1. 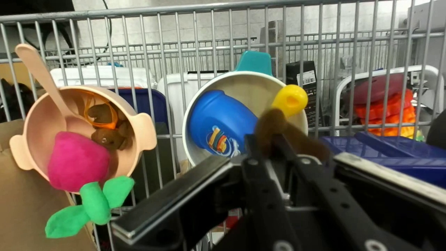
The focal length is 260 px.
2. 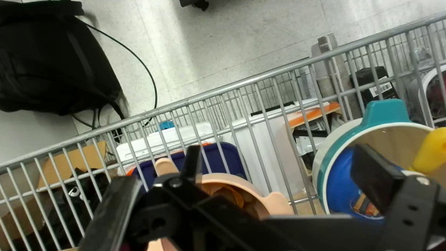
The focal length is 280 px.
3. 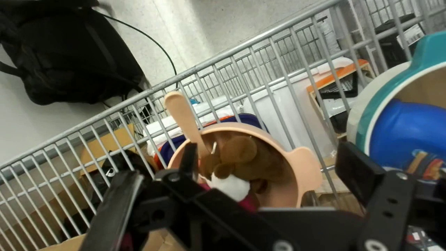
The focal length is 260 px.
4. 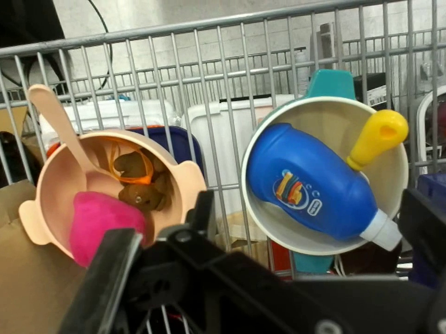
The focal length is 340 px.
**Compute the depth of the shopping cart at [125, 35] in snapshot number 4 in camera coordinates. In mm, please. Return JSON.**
{"value_mm": 297}

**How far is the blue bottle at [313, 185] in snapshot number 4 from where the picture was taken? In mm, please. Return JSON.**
{"value_mm": 239}

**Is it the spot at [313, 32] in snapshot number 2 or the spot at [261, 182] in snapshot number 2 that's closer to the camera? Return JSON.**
{"value": "spot at [261, 182] in snapshot number 2"}

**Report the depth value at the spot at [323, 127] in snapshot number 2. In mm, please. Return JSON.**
{"value_mm": 651}

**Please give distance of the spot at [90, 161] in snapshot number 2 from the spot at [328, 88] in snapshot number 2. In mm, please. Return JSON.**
{"value_mm": 704}

